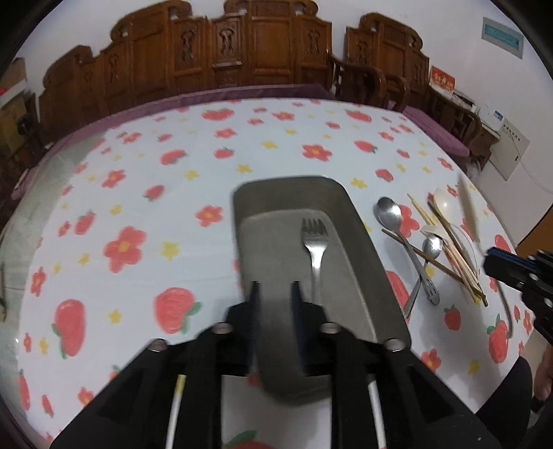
dist pixel (447,300) to the grey rectangular tray at (363,249):
154 mm
closer one (pixel (232,106), pixel (447,300)):
pixel (447,300)
pixel (313,231) vs the grey rectangular tray at (363,249) nearer:
the grey rectangular tray at (363,249)
farther of pixel (416,108) and pixel (381,242):
pixel (416,108)
estimated depth of pixel (251,249):
230 mm
